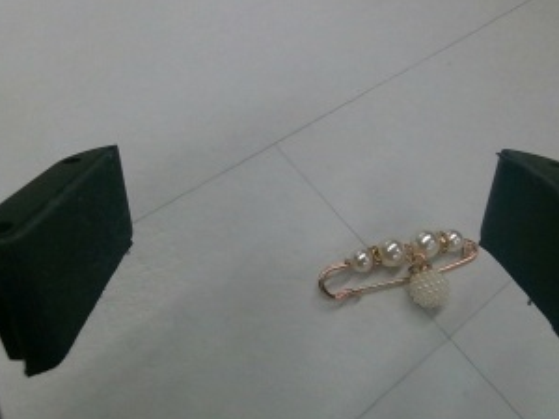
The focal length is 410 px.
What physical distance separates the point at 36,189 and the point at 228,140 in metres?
0.096

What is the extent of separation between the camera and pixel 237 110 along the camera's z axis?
171mm

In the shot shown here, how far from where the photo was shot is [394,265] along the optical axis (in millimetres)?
135

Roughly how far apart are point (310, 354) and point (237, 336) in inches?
0.91

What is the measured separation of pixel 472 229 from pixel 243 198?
84 mm

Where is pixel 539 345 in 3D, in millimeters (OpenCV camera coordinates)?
(81, 43, 126)

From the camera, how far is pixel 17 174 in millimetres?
154

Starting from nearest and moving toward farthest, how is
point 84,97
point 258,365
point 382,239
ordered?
point 258,365 < point 382,239 < point 84,97

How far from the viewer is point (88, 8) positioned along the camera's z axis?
20.4 cm

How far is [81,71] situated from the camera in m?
0.181

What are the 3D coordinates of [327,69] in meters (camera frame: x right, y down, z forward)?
(0.022, -0.064, 0.184)

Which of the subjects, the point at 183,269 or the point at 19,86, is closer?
the point at 183,269

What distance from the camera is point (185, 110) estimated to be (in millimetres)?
171

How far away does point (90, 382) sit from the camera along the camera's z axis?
11.8 centimetres

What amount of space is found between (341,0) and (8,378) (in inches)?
8.42

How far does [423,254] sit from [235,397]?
0.075 metres

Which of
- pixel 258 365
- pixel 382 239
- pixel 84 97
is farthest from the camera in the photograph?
pixel 84 97

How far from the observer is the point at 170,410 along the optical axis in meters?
0.115

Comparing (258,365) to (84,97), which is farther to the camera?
(84,97)

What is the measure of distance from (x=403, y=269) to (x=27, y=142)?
0.152 metres

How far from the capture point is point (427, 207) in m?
0.149

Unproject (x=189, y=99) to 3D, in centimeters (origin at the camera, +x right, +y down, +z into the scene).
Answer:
(-3.9, -4.7, 17.4)
